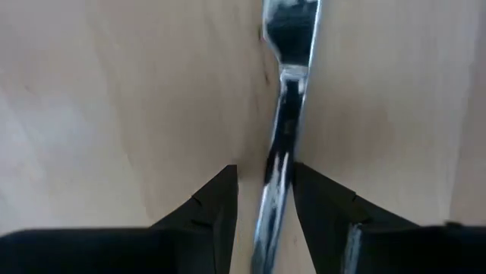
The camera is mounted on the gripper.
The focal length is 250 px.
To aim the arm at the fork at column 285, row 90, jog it 1 cm to the right and 4 cm up.
